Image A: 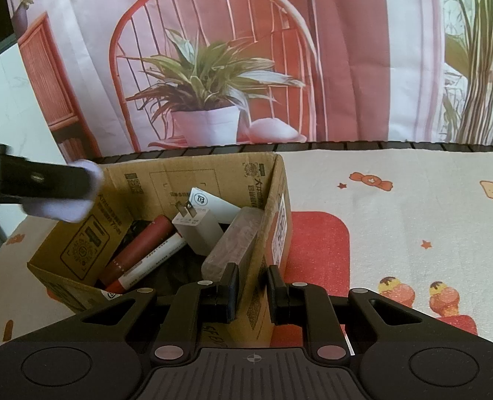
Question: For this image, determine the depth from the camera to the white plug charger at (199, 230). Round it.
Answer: 25 cm

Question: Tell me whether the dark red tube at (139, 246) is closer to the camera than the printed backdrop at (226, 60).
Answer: yes

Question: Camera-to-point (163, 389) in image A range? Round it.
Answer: 4 cm

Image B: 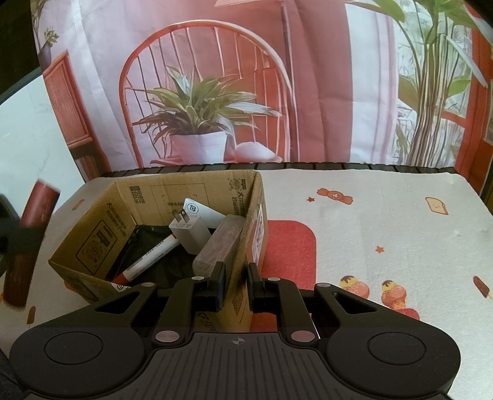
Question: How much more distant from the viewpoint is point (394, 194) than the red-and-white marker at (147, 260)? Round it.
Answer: 6 cm

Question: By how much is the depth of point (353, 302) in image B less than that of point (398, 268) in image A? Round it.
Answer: 16 cm

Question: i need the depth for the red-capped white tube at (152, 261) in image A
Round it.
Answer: 27 cm

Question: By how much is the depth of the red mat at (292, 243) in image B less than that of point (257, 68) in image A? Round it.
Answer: 13 cm

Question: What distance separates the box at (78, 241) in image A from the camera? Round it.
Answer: 25 cm

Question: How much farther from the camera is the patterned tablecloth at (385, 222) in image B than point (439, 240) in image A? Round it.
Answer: 4 cm

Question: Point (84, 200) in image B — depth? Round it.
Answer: 51 cm

